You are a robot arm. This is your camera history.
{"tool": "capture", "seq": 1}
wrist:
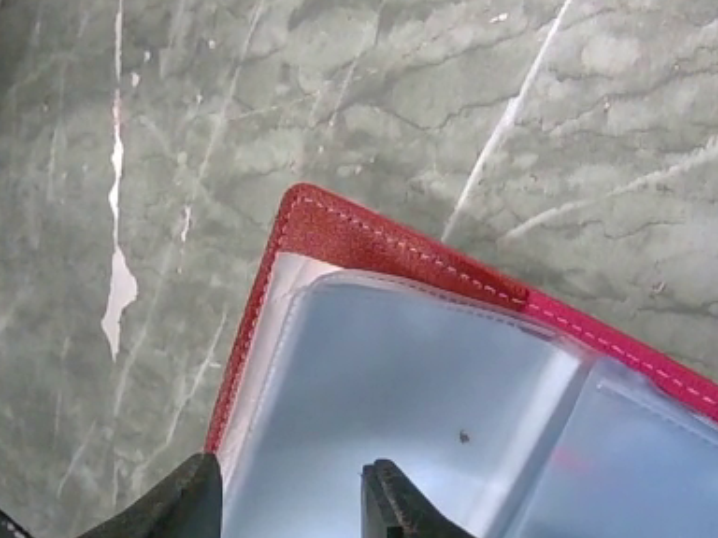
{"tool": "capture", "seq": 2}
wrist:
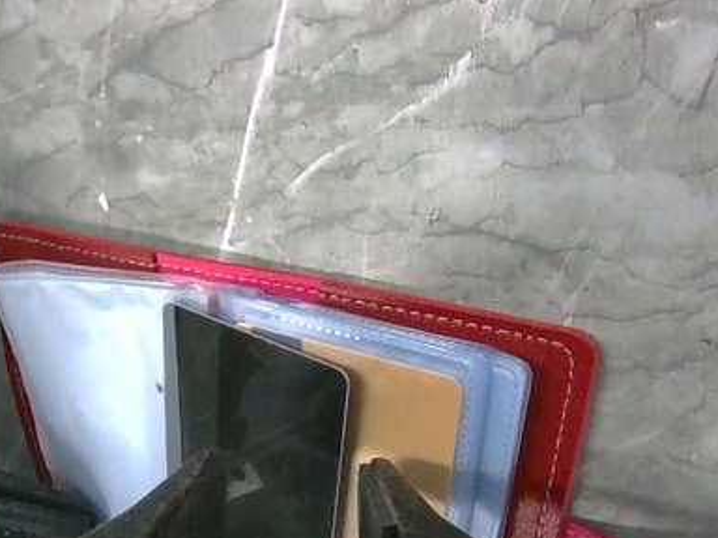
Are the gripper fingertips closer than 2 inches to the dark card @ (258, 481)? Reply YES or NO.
YES.
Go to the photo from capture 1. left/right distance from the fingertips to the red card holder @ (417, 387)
Right: 0.9 inches.
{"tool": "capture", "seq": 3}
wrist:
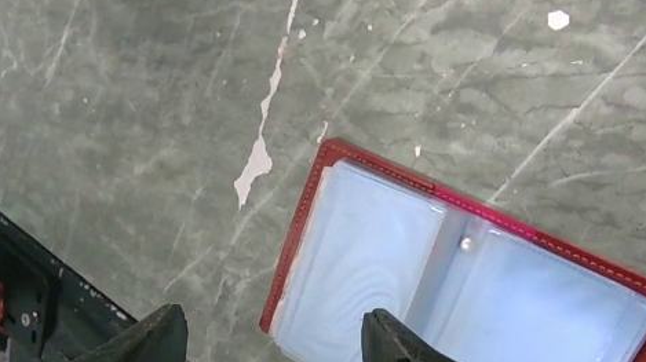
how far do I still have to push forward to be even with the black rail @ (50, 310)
5.4 inches.
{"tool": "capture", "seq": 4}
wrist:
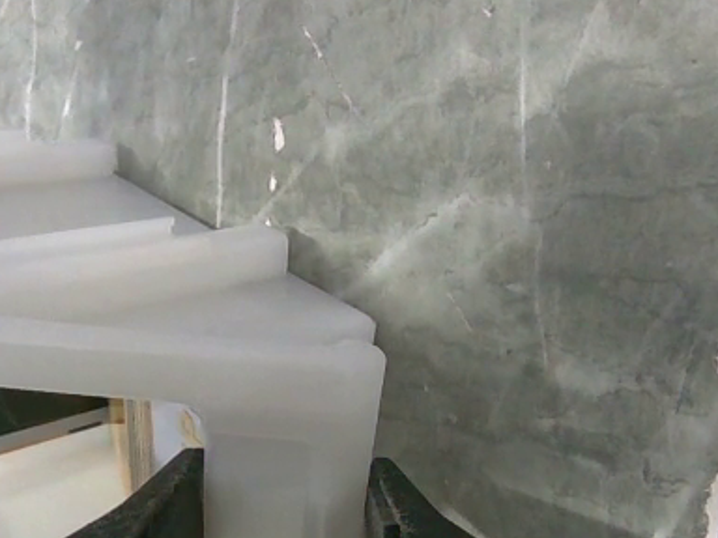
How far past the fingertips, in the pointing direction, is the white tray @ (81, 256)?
1.2 inches.
